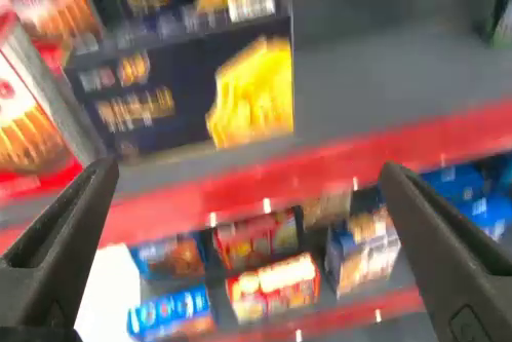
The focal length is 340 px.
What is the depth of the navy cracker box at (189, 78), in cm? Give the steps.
Real span ≈ 15.4 cm
Opposite edges: (73, 93), (290, 66)
Span in the image = √((290 − 73)² + (93 − 66)²) = 219 px
Depth = focal length × real span / span in the image = 340 × 15.4 / 219 = 23.9 cm
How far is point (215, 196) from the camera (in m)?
0.284
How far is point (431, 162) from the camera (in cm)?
29.8
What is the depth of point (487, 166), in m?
0.566
